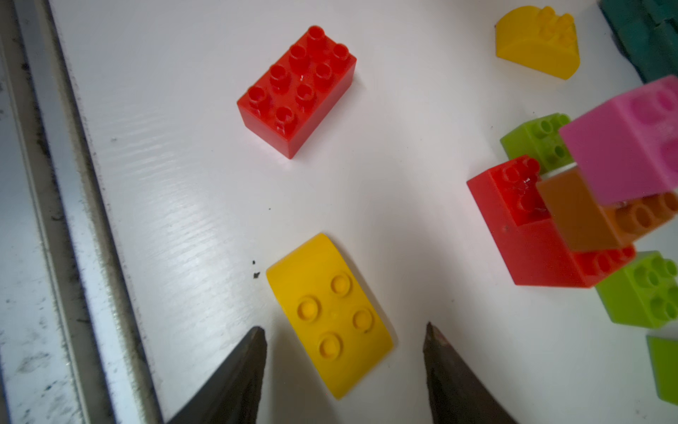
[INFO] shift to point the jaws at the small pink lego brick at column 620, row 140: Right by 9.0cm, up by 7.2cm.
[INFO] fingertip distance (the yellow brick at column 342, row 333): 0.4cm.
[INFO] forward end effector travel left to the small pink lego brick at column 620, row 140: 1.7cm.
